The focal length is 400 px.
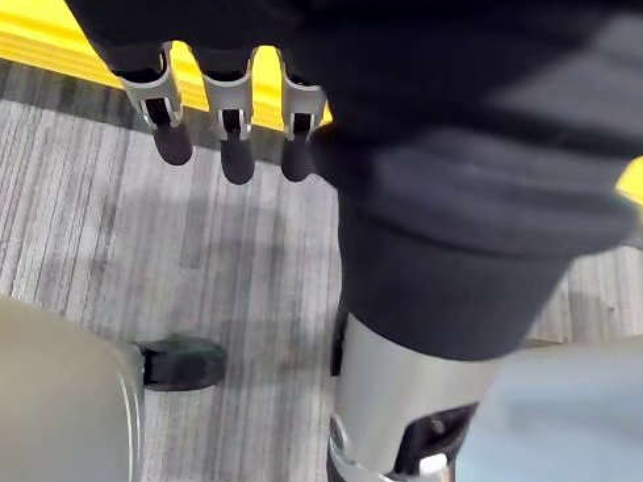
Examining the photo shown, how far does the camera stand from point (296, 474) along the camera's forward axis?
579 millimetres

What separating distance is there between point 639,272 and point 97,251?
40.40 inches

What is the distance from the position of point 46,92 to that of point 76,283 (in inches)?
11.21

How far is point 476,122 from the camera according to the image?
0.057 m

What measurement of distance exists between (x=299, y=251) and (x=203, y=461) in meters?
0.320

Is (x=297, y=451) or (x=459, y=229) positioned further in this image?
(x=297, y=451)

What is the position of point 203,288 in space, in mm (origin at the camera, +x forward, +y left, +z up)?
(584, 175, -69)

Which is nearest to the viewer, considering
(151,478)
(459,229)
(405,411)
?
(459,229)

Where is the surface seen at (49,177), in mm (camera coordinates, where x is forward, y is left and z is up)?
(554, 384, 89)

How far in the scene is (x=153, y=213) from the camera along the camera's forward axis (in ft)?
1.916

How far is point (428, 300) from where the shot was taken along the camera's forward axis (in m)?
0.075

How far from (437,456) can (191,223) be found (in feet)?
1.808

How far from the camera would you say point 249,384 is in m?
0.579

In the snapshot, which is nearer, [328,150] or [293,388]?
[328,150]

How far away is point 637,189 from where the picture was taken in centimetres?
58.0

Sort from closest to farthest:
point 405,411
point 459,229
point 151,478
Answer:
point 459,229 → point 405,411 → point 151,478

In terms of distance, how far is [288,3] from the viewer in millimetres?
64

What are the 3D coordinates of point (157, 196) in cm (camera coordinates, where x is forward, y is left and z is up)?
(59.0, 24.7, 6.7)

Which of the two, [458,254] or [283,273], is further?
[283,273]

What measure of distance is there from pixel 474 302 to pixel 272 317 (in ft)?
1.811

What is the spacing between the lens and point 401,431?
0.093 metres

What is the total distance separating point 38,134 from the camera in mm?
559

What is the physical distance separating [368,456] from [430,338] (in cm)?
4.2
